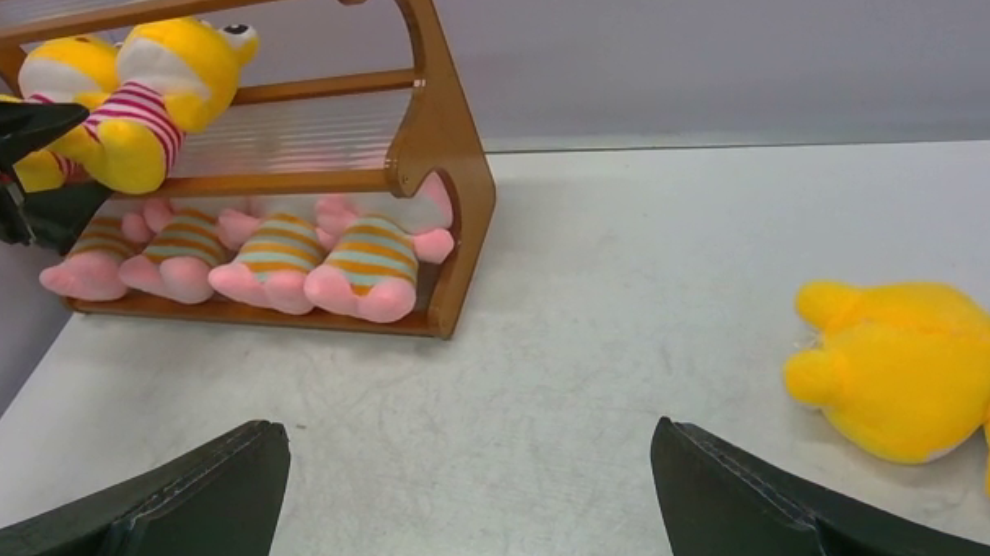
Input: Dragging the yellow toy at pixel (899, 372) to the right in the image: toward the centre or away from the centre?
Output: away from the centre
Input: From the viewpoint of someone looking back toward the camera, is the yellow toy on their right or left?
Output: left
